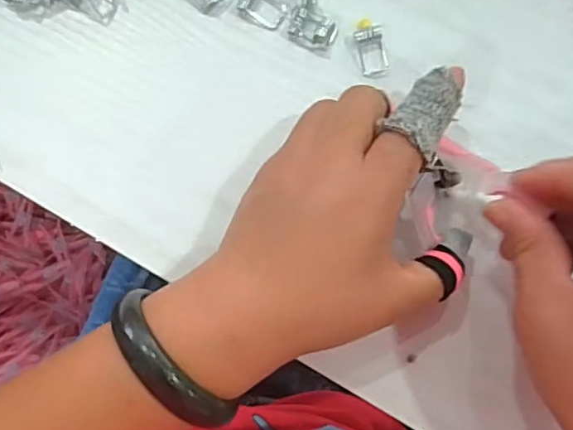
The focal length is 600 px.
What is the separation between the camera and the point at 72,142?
303 millimetres

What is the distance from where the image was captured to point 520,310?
23.9 cm

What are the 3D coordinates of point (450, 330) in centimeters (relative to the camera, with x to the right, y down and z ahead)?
(7.8, 5.7, 29.1)

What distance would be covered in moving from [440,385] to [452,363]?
0.01 meters

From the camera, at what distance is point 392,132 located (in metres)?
0.25

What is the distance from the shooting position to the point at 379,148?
25.2 cm

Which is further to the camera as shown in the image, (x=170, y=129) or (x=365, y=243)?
(x=170, y=129)

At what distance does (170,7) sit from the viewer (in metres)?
0.32

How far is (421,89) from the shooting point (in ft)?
0.86

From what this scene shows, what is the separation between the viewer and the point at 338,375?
0.932ft

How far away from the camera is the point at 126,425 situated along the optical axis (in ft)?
0.76

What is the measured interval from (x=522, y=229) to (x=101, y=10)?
228mm

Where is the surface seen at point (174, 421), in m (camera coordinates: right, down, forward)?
(-0.047, 0.086, 0.238)

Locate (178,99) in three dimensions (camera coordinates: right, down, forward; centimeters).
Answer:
(-5.6, -5.8, 30.9)

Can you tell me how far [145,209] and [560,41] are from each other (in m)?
0.22

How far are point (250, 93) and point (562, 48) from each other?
154 millimetres

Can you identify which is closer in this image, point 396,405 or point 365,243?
point 365,243

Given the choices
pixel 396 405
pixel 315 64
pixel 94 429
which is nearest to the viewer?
pixel 94 429

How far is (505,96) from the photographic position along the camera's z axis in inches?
12.28

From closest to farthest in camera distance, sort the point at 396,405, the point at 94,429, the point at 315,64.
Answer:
1. the point at 94,429
2. the point at 396,405
3. the point at 315,64

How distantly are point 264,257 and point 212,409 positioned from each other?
7.0 cm

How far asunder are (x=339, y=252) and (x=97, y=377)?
4.34 inches

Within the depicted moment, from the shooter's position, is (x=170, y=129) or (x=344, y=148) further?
(x=170, y=129)
